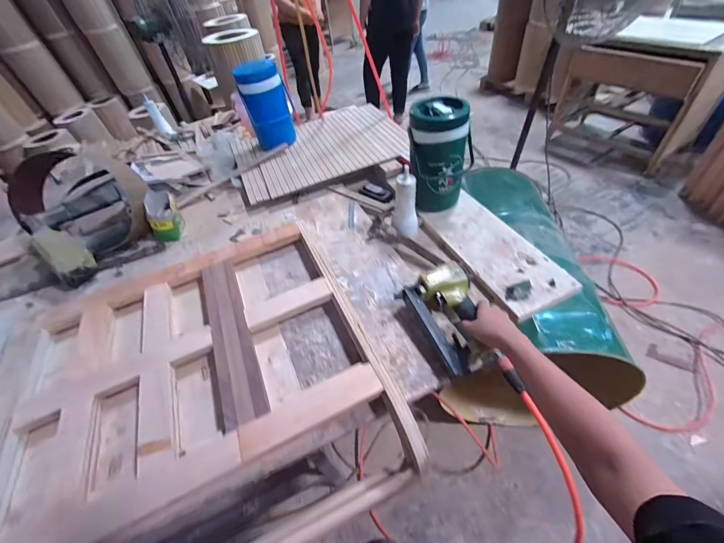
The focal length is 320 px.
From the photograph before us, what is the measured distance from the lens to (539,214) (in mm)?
1208

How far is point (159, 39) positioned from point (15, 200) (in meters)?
1.875

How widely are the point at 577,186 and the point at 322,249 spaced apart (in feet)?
7.377

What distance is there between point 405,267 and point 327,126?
0.754m

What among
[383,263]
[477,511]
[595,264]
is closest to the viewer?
[383,263]

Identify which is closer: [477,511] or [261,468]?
[261,468]

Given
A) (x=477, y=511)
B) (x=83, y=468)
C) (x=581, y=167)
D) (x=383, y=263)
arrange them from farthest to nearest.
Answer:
1. (x=581, y=167)
2. (x=477, y=511)
3. (x=383, y=263)
4. (x=83, y=468)

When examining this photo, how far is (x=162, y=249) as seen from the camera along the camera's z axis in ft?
2.921

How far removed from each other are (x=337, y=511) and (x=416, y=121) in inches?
30.92

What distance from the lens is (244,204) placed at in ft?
3.243

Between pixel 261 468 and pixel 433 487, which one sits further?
pixel 433 487

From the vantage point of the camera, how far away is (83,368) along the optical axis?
618 mm

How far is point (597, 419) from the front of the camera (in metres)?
0.337

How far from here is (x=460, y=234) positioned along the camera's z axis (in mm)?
801

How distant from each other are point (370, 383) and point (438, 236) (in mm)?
432

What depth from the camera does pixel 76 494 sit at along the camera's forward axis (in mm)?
472

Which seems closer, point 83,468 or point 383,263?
point 83,468

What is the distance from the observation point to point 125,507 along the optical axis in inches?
19.72

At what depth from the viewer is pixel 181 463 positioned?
48.5 centimetres

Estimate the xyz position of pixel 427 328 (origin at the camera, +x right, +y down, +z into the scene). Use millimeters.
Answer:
(121, 105, 591)

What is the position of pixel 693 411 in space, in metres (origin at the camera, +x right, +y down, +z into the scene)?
(1.208, 0.512, 1.176)

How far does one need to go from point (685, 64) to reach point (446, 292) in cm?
227.6

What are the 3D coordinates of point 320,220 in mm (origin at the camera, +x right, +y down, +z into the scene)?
(-118, -143, 905)
